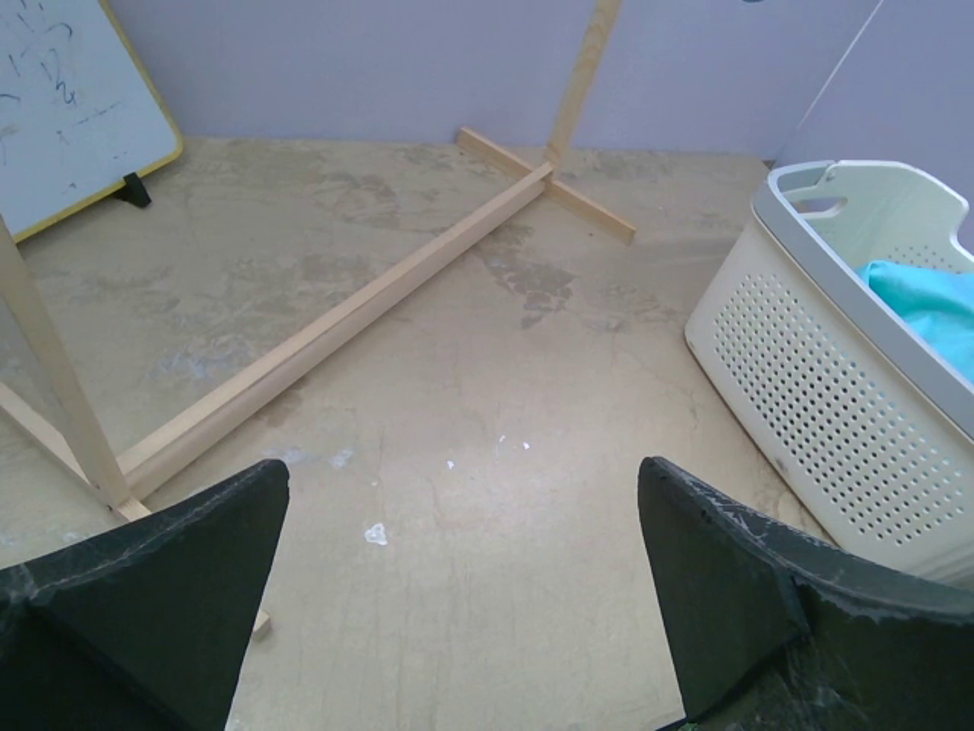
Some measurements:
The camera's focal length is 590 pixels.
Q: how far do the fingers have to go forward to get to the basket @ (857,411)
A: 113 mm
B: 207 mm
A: B
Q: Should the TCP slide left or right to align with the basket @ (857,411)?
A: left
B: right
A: B
